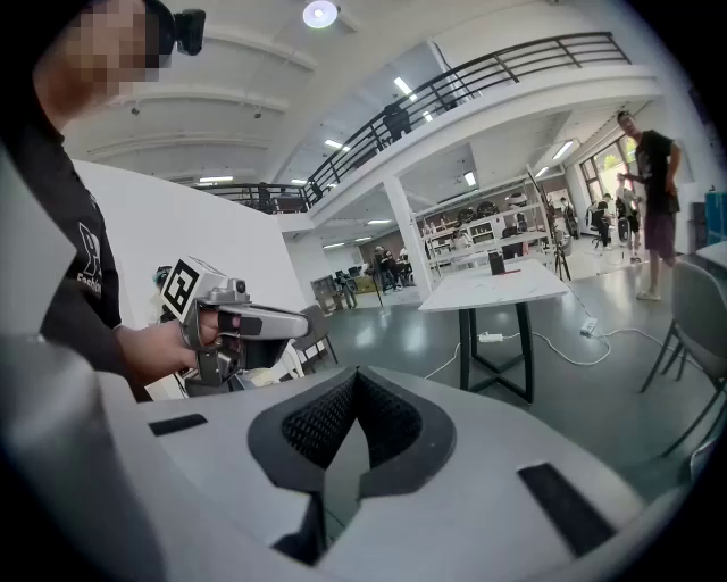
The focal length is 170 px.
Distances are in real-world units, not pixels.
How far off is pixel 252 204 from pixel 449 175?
481.2cm

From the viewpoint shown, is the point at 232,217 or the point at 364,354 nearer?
the point at 232,217

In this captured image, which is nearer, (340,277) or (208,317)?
(208,317)

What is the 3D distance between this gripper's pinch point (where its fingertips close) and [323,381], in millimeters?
22

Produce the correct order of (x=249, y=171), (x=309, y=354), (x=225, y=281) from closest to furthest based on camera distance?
(x=225, y=281) → (x=309, y=354) → (x=249, y=171)

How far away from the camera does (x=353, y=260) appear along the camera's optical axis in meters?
5.484

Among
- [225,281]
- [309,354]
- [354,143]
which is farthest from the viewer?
[354,143]

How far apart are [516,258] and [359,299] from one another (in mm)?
3983

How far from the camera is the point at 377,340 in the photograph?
2465mm

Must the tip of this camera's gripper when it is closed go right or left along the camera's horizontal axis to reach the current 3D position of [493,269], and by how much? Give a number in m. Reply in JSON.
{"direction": "right", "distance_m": 0.847}

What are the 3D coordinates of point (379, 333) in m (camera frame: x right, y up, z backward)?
(0.286, -0.751, -2.679)

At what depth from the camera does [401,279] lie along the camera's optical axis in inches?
195.69

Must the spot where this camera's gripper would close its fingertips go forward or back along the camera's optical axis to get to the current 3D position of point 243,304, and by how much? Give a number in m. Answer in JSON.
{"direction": "forward", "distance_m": 0.106}

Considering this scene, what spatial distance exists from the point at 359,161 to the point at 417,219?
1742 millimetres

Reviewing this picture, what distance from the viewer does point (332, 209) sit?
3.799 meters

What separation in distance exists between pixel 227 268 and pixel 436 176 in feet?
15.294

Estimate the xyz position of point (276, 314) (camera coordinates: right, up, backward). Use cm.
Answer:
(-9.8, -3.2, -18.5)

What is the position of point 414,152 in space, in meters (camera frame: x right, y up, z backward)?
(0.846, 2.177, -2.318)

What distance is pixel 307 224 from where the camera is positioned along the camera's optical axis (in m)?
4.221

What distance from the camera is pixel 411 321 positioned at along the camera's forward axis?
2.736 meters

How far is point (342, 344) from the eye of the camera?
106.07 inches

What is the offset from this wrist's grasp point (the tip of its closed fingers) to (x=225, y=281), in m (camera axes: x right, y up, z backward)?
(-0.185, 0.060, -0.098)

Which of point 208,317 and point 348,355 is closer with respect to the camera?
point 208,317

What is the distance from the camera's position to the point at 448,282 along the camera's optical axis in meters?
1.201

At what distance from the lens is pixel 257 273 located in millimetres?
1694

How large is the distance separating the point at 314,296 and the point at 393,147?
4250 mm

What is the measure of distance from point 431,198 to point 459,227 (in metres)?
2.418
